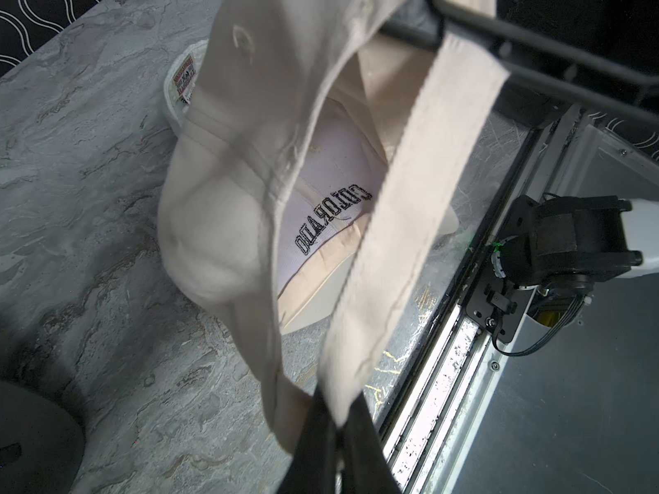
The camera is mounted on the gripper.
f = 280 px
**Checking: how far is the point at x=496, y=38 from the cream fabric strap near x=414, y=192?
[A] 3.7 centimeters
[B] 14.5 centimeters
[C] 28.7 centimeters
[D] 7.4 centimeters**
[A]

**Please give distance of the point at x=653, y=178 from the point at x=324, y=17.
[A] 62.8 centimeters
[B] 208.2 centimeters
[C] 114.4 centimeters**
[A]

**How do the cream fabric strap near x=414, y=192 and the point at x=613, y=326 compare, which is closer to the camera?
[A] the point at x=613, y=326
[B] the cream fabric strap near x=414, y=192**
[B]

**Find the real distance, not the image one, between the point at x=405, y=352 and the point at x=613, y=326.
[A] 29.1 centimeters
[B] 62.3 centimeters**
[A]

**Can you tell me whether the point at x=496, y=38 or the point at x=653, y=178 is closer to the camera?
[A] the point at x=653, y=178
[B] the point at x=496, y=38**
[B]

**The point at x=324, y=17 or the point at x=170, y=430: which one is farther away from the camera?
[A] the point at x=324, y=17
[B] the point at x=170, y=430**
[B]

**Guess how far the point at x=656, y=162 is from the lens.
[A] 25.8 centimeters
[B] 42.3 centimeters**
[B]

